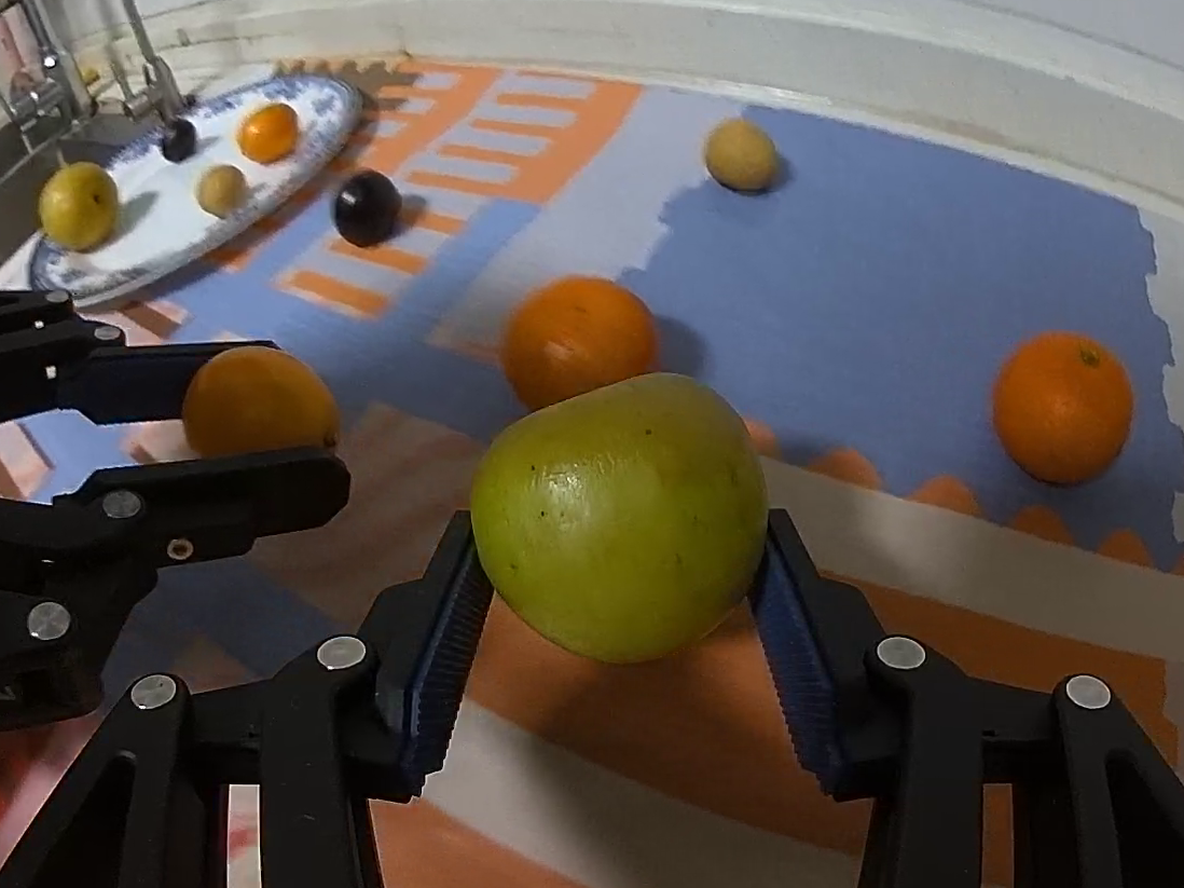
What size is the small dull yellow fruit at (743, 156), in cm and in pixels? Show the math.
Actual size ≈ 2.9 cm
Endpoints: (708, 139), (776, 173)
Size in pixels = sqrt((776 - 708)^2 + (173 - 139)^2) = 76 px
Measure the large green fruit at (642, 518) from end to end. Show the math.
Actual size ≈ 4.5 cm
Endpoints: (487, 570), (763, 478)
Size in pixels = sqrt((763 - 487)^2 + (570 - 478)^2) = 291 px
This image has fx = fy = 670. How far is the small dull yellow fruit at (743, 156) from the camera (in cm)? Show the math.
Distance = focal length * actual size / size in pixels = 670 * 2.9 / 76 = 25.6 cm
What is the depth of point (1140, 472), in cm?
14.8
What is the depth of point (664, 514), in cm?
8.9
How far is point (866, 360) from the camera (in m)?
0.188
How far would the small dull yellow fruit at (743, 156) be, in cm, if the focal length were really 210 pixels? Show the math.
Distance = focal length * actual size / size in pixels = 210 * 2.9 / 76 = 8.0 cm
